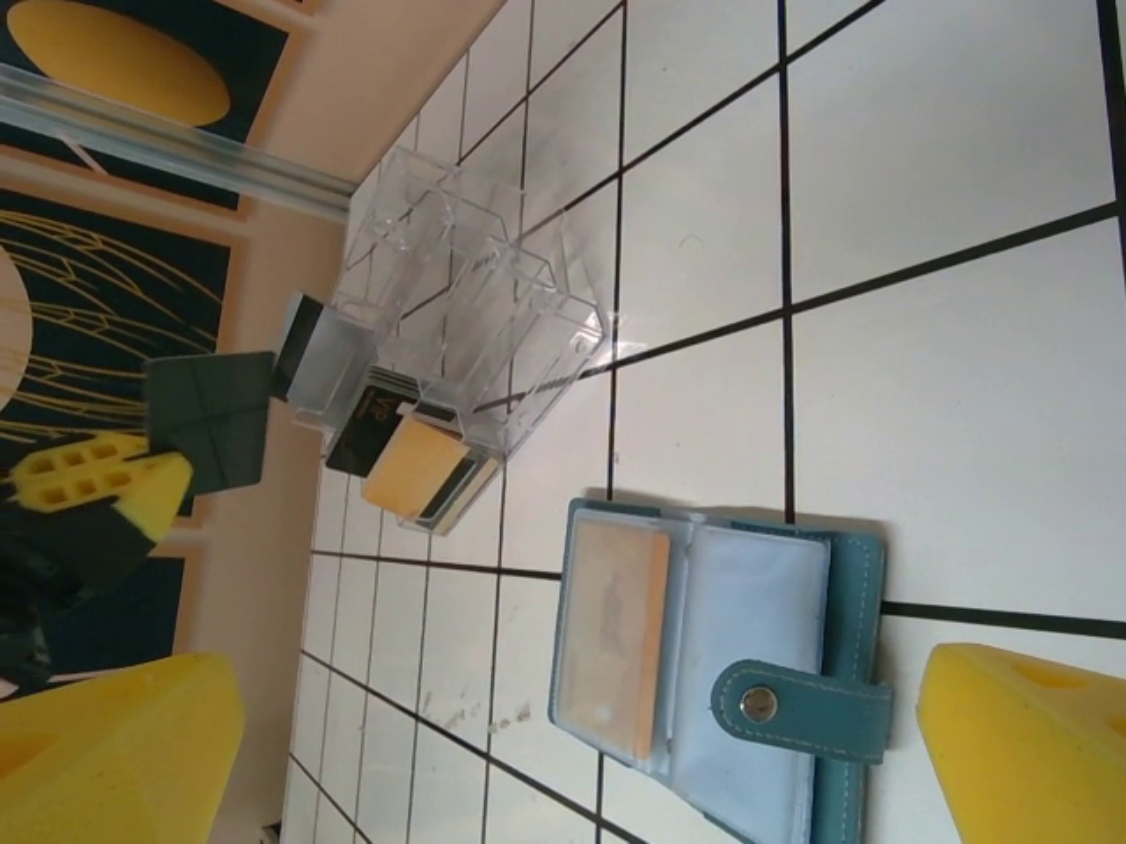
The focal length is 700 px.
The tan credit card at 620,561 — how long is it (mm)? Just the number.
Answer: 87
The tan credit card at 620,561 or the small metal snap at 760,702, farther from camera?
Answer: tan credit card
